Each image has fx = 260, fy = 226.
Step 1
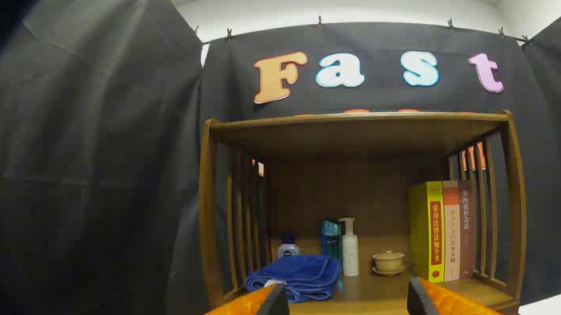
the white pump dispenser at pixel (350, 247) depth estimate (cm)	65.6
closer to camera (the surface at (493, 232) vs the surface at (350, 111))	surface at (493, 232)
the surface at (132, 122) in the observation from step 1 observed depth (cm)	87.8
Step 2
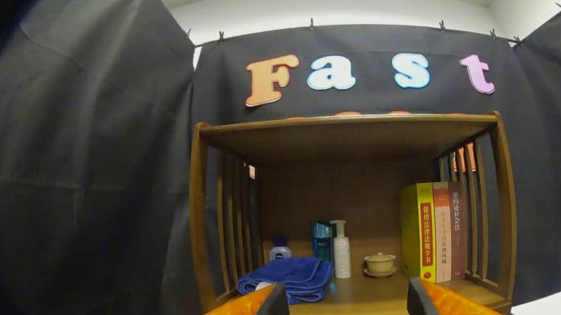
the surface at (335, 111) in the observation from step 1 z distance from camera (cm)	125.6
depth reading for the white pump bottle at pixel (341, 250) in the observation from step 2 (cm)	66.1
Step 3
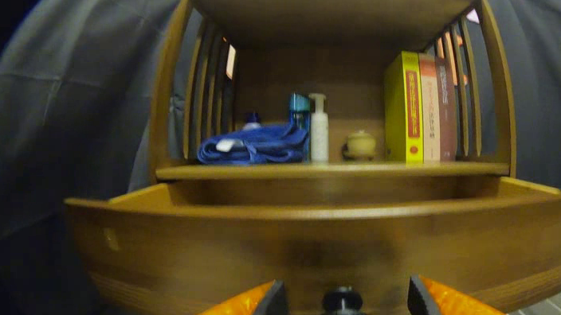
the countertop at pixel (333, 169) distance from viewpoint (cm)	33.5
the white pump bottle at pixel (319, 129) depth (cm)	66.0
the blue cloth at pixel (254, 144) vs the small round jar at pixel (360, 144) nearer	blue cloth
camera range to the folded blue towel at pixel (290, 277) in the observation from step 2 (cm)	49.9
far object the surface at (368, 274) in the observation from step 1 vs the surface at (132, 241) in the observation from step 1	surface at (132, 241) in the observation from step 1
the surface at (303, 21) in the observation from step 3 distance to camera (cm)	55.9
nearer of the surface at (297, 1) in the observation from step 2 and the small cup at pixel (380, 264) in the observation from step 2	small cup at pixel (380, 264) in the observation from step 2
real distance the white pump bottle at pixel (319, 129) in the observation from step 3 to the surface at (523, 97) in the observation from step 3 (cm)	119.3
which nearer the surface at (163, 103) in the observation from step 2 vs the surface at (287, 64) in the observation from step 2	surface at (163, 103) in the observation from step 2
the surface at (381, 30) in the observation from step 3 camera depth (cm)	56.4
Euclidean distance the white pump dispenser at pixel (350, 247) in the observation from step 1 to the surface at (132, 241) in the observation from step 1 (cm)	74.8
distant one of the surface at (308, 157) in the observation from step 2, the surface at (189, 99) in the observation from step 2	surface at (189, 99) in the observation from step 2
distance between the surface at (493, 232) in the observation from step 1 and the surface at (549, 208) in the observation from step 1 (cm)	101.2
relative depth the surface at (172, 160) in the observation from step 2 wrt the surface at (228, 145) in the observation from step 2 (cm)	57.2
